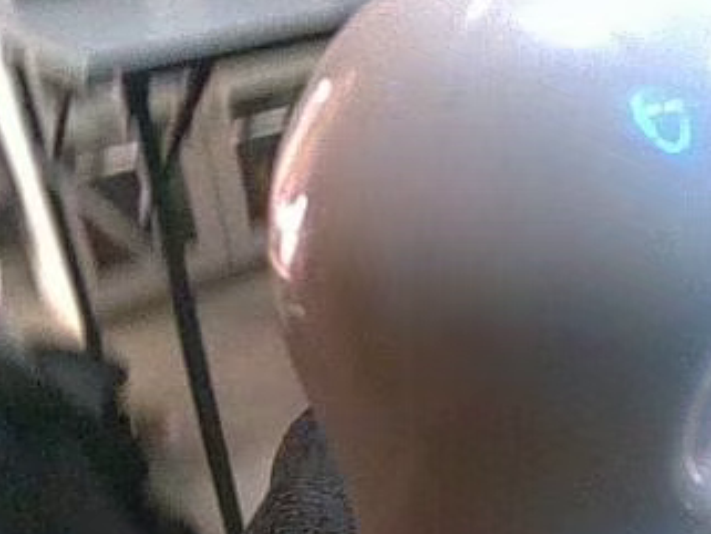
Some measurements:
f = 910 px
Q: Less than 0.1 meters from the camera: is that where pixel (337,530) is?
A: Yes.
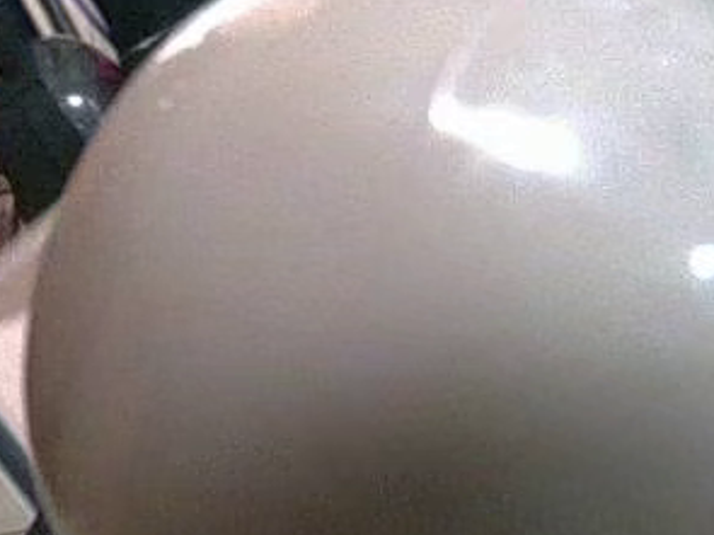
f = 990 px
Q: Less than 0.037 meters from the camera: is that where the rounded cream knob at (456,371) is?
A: No.
